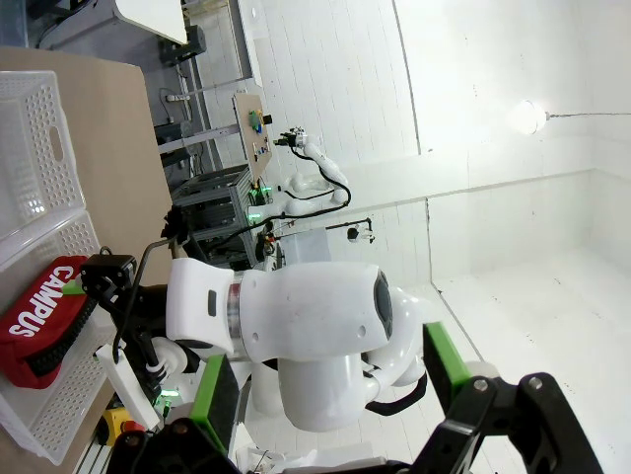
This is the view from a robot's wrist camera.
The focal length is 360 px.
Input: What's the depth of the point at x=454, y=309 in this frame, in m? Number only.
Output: 4.065
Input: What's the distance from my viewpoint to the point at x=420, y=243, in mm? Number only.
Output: 4487
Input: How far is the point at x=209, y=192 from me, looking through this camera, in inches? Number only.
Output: 94.6
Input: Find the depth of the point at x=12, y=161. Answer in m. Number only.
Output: 0.356
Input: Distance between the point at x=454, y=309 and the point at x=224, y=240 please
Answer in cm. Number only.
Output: 288.5
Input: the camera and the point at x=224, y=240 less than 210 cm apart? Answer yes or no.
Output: no
